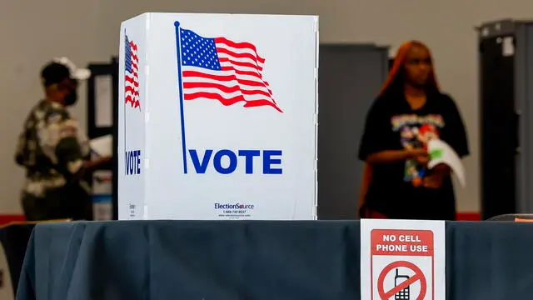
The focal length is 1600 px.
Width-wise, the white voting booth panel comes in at 0.48m.
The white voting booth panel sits 3.88m from the camera.
